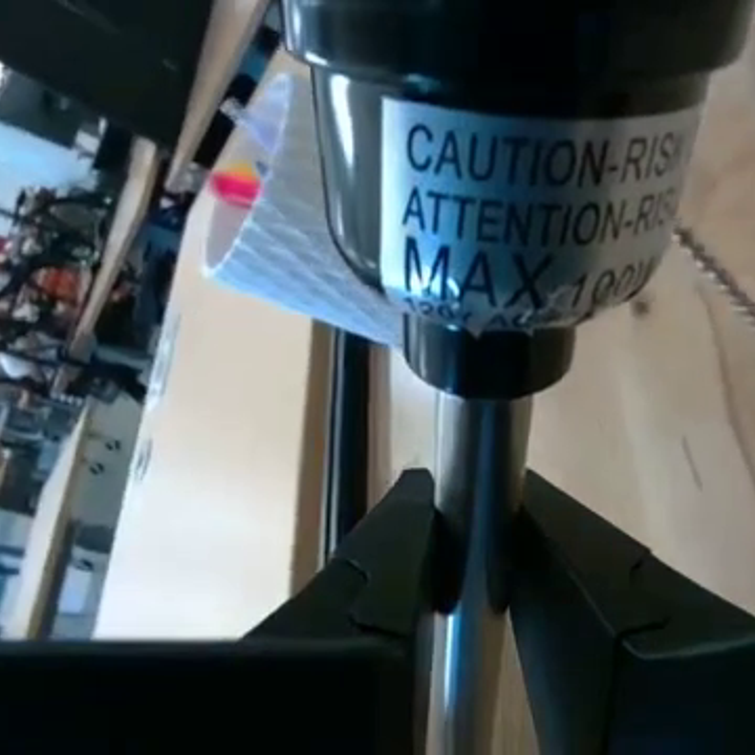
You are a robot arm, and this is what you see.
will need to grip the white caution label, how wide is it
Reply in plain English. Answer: 0.8 inches
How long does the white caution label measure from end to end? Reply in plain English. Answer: around 1.3 inches
